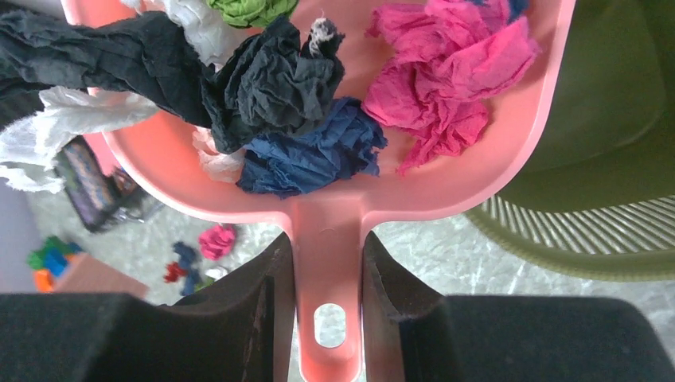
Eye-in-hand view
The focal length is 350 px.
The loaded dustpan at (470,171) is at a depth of 12.2 cm.
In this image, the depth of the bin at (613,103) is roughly 38.7 cm.
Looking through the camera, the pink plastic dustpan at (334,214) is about 12.0 cm away.
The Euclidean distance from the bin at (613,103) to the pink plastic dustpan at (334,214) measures 42.2 cm.
